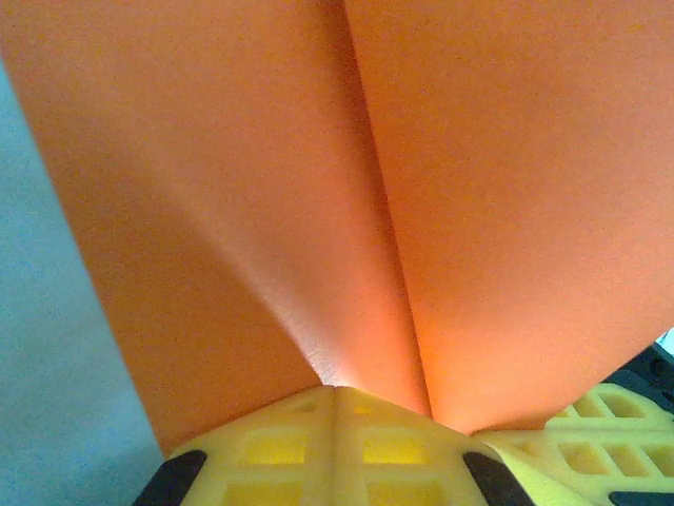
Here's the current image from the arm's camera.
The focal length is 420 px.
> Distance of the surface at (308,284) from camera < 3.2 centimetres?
no
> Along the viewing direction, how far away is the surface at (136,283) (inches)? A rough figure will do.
approximately 2 inches
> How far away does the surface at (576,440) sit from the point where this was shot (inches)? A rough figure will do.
approximately 5 inches
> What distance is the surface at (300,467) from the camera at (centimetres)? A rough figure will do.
approximately 6 centimetres
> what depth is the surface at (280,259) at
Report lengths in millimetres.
approximately 71 millimetres
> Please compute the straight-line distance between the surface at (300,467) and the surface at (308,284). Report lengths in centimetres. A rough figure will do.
approximately 3 centimetres
